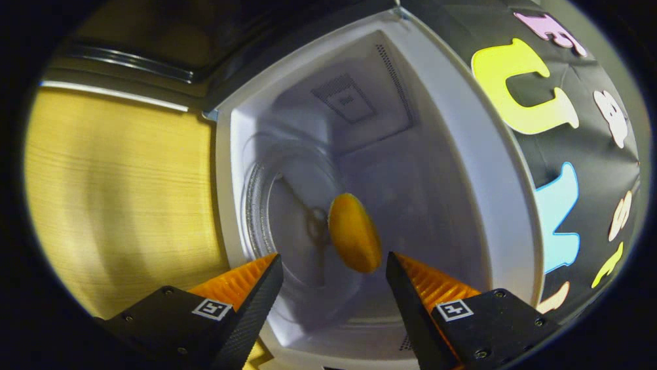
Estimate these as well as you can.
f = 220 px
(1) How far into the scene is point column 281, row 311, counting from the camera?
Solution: 0.155 meters.
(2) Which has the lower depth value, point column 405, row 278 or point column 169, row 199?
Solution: Point column 405, row 278.
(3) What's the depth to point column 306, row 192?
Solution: 0.246 meters.
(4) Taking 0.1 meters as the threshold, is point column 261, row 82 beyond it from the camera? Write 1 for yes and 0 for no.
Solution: 1
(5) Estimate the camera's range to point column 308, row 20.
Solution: 0.112 meters.
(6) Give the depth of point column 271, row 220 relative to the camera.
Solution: 0.189 meters.
